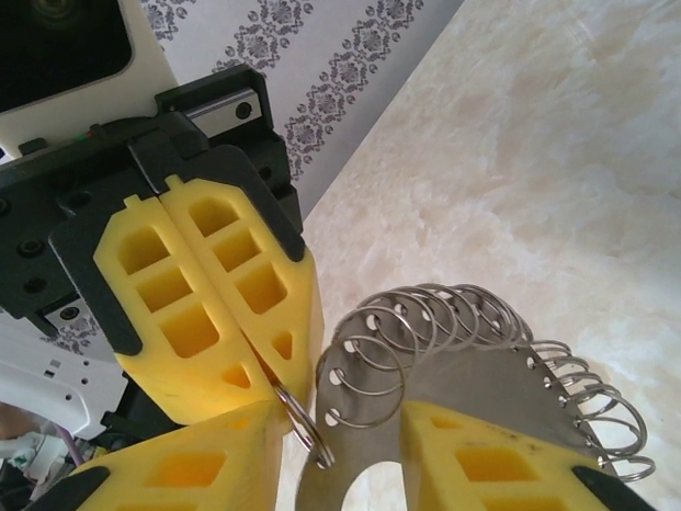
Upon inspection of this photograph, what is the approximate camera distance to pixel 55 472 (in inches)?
46.48

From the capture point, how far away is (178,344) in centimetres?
9.9

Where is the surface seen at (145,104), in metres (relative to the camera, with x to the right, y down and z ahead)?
(-0.059, -0.045, 0.129)

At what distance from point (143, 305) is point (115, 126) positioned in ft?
0.19

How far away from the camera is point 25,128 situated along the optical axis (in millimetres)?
110

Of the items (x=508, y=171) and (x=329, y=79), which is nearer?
(x=508, y=171)

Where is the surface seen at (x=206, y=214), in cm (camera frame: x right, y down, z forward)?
(-3.5, -1.1, 11.2)

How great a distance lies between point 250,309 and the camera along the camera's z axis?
0.331ft

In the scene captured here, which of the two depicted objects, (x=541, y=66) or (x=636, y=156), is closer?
(x=636, y=156)

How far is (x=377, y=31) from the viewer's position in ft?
2.23

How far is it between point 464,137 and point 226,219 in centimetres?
38.7

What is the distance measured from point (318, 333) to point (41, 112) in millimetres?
90

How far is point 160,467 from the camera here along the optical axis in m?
0.07

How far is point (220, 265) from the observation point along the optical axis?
0.341ft

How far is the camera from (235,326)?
99 millimetres

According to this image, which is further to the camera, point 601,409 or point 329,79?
point 329,79

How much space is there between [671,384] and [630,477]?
47 mm
